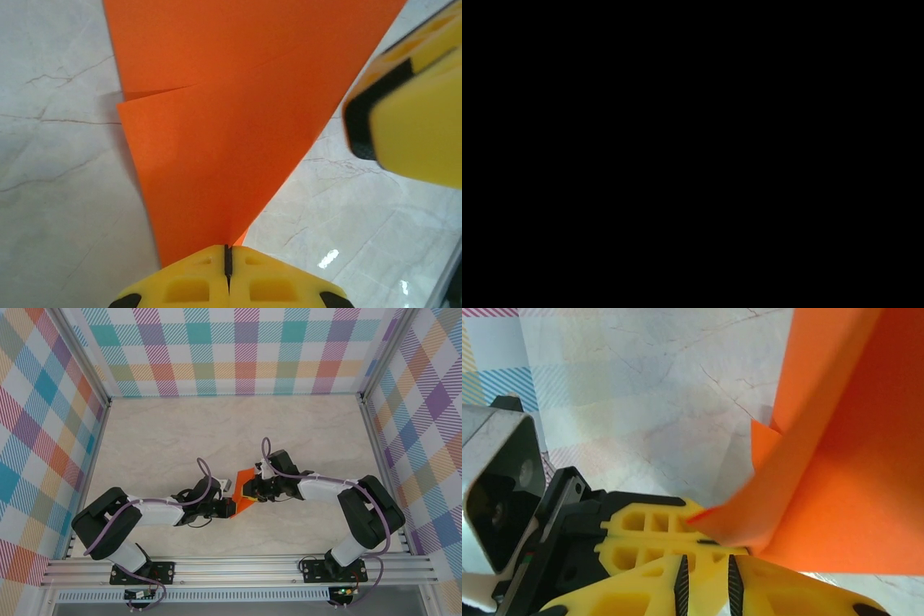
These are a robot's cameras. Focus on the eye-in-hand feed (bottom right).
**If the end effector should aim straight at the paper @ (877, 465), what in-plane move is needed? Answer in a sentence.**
Lining up the fingers on the paper @ (877, 465) means moving them 54mm to the right and 23mm up.

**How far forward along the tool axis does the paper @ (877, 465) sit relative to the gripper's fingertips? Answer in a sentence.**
For the fingertips to be even with the paper @ (877, 465), the arm must advance 21mm.

